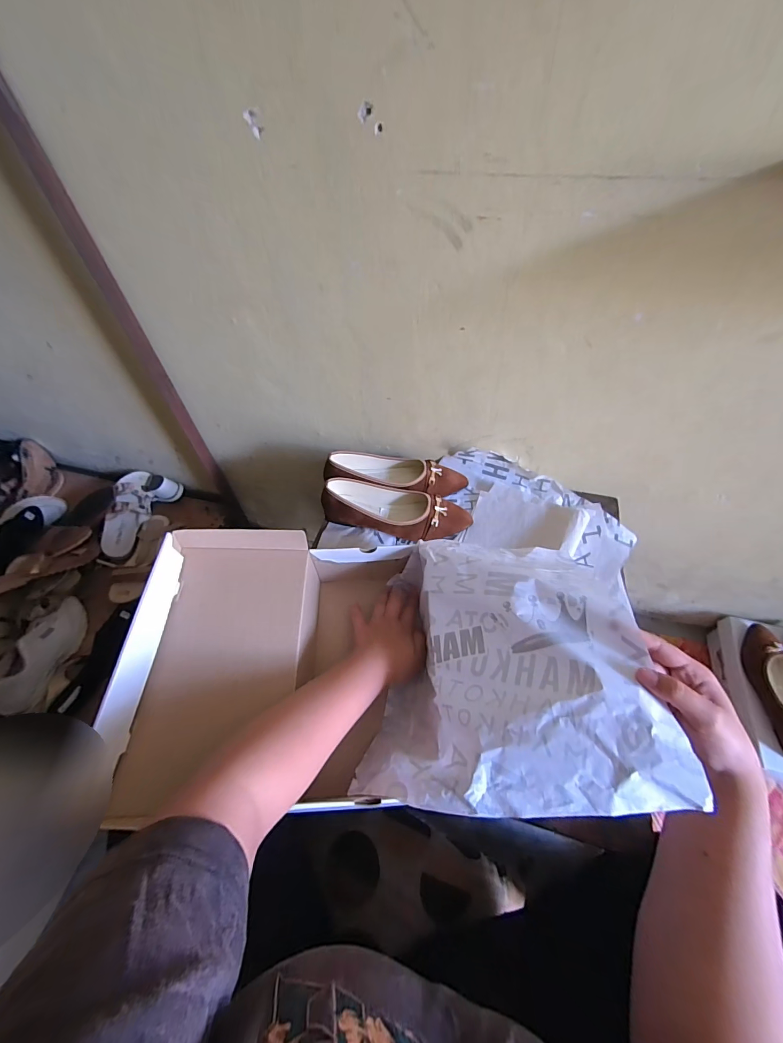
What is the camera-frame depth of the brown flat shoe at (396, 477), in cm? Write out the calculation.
Edge pixels: (326, 462), (468, 483)
Actual size parallel to the image plane: about 24.9 cm
Size in pixels = sqrt((468 - 326)^2 + (483 - 462)^2) = 144 px
Focal length: about 380 px
Depth = focal length * actual size / size in pixels = 380 * 24.9 / 144 = 65.7 cm
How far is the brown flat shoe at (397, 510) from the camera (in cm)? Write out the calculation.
Edge pixels: (321, 497), (471, 524)
Actual size parallel to the image plane: about 24.8 cm
Size in pixels = sqrt((471 - 321)^2 + (524 - 497)^2) = 152 px
Depth = focal length * actual size / size in pixels = 380 * 24.8 / 152 = 62.0 cm
